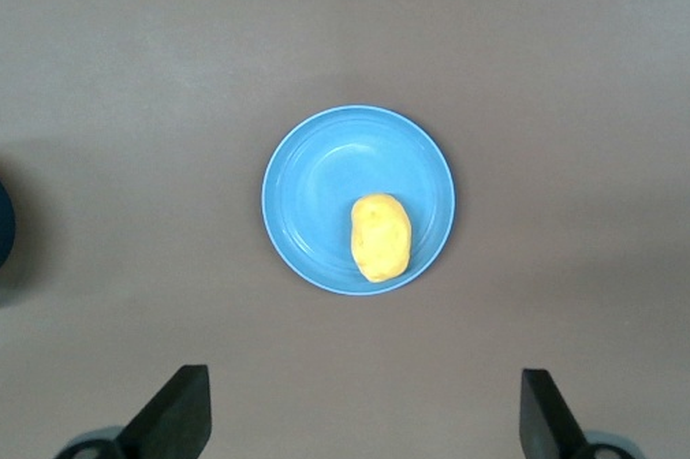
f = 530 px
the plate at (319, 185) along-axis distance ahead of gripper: 16 inches.
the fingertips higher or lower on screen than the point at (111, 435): Higher.
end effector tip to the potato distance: 14 inches.
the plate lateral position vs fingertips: 3 inches left.
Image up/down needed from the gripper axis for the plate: Up.
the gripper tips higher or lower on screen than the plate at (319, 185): Lower.
